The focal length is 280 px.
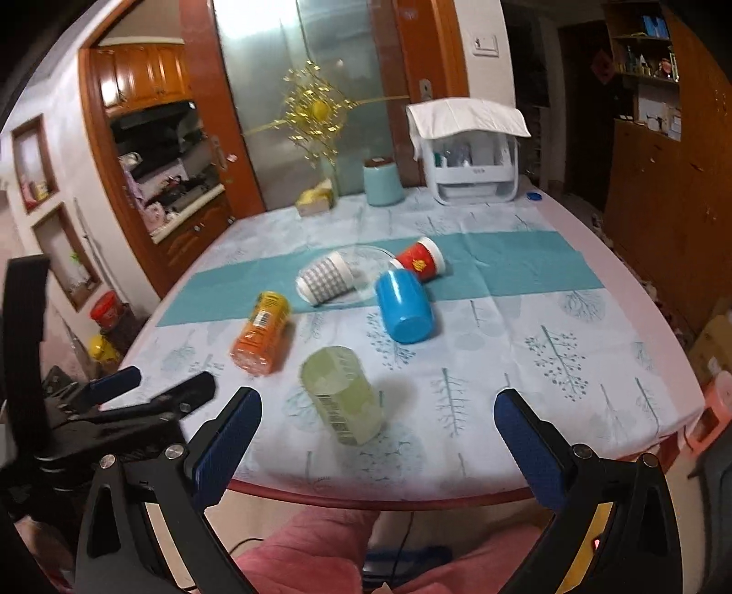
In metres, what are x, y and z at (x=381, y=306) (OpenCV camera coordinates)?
(0.004, -0.011, 0.413)

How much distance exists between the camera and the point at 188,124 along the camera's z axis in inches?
65.92

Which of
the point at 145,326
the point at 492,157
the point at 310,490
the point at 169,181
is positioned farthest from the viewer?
the point at 169,181

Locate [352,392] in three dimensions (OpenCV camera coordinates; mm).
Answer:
(-23, 69, 241)

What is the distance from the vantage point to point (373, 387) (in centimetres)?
35.8

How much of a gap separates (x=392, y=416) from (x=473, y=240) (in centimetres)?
43.9

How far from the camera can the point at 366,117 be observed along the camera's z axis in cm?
79.6

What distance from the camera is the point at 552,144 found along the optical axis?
2401mm

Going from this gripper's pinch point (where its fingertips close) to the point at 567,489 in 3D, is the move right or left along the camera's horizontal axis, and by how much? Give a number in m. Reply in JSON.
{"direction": "right", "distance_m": 0.053}

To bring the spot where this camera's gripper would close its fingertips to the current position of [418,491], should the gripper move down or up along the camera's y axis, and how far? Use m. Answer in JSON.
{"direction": "down", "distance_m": 0.152}

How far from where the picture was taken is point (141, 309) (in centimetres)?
136.9

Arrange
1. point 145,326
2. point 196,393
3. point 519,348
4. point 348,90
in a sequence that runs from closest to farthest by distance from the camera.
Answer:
1. point 196,393
2. point 519,348
3. point 145,326
4. point 348,90

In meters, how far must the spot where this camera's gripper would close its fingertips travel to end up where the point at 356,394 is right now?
0.123

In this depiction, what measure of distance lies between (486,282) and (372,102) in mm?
753

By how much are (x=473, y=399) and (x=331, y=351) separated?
0.601ft

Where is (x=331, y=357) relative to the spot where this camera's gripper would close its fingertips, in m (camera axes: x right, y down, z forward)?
(-0.046, 0.004, 0.132)

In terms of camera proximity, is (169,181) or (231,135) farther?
(169,181)

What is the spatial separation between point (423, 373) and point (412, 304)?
0.306 ft

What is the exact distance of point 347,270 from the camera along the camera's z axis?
476mm

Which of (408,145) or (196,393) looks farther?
(408,145)

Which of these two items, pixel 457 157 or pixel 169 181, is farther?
pixel 169 181

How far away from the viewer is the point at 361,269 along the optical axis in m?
0.567

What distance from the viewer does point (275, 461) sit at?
0.964 ft

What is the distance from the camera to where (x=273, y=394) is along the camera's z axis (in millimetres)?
371

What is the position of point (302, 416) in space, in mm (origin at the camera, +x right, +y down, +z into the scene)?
(-99, 133, 338)

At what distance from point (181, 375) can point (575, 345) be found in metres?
0.668

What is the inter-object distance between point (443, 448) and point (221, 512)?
1.125 m
